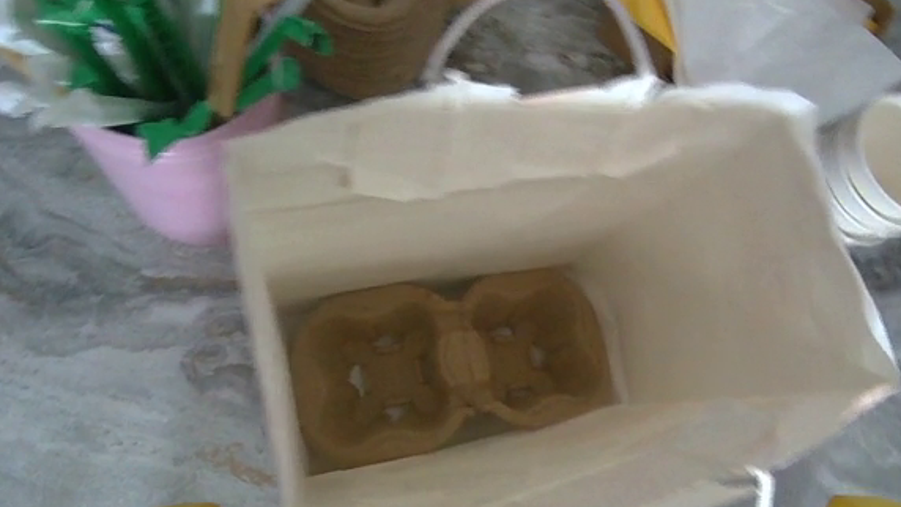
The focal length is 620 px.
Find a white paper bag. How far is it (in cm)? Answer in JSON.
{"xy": [673, 199], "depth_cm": 29.4}
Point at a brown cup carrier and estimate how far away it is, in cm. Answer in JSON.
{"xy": [394, 362], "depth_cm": 42.4}
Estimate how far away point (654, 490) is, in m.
0.20
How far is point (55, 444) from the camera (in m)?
0.37
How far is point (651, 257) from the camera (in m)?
0.34
